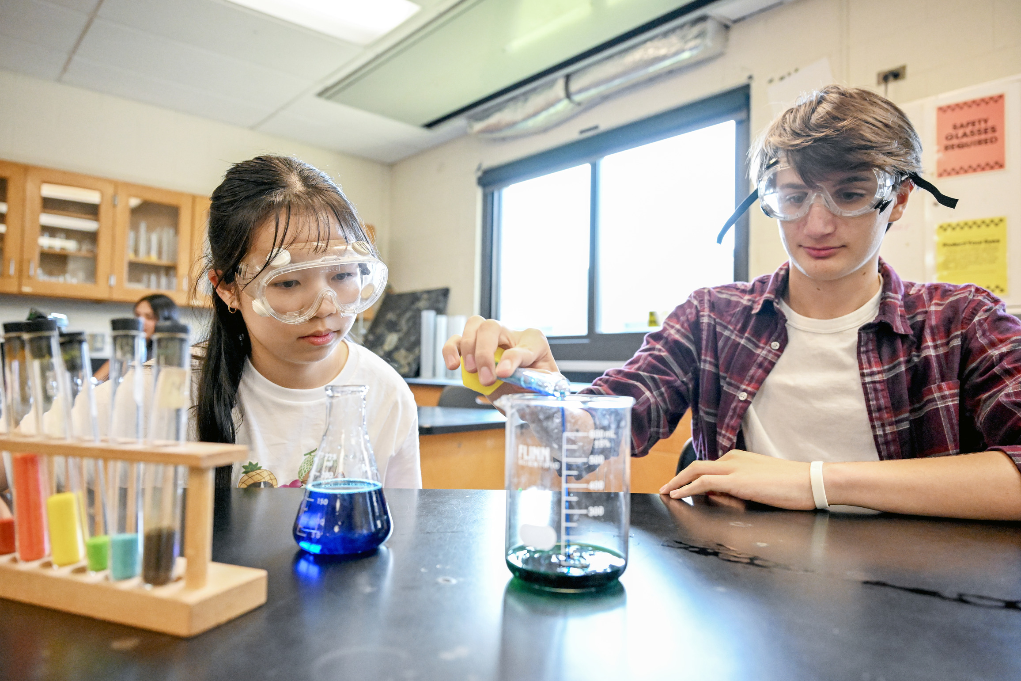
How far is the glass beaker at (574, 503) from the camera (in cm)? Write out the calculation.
Edge pixels: (566, 396), (566, 589)
Physical span ≈ 17.8 cm
Apparent span = 589 − 396 = 193 px
Focal length ≈ 620 px
Distance from the camera = focal length × physical span ÷ apparent span = 620 × 17.8 ÷ 193 = 57.2 cm
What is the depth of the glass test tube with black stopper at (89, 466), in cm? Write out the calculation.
Edge pixels: (72, 332), (101, 570)
Physical span ≈ 19.7 cm
Apparent span = √((101 − 72)² + (570 − 332)²) = 240 px
Distance from the camera = focal length × physical span ÷ apparent span = 620 × 19.7 ÷ 240 = 50.9 cm
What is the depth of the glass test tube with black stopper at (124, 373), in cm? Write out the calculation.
Edge pixels: (129, 318), (126, 443)
Physical span ≈ 10.0 cm
Apparent span = √((129 − 126)² + (443 − 318)²) = 125 px
Distance from the camera = focal length × physical span ÷ apparent span = 620 × 10.0 ÷ 125 = 49.6 cm
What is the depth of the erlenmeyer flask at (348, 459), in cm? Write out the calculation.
Edge pixels: (342, 385), (342, 554)
Physical span ≈ 17.1 cm
Apparent span = 554 − 385 = 169 px
Distance from the camera = focal length × physical span ÷ apparent span = 620 × 17.1 ÷ 169 = 62.7 cm
